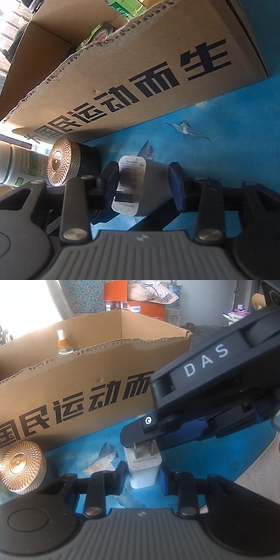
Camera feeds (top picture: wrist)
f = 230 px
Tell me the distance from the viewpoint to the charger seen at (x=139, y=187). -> around 5.5 inches
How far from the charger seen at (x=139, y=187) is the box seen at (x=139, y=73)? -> around 3.0 inches
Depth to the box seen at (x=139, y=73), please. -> around 6.0 inches
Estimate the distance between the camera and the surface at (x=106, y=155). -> around 10.6 inches
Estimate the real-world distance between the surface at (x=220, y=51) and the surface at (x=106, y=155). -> around 7.2 inches
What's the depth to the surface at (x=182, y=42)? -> around 4.7 inches
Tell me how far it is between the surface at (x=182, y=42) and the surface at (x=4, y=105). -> around 11.1 inches
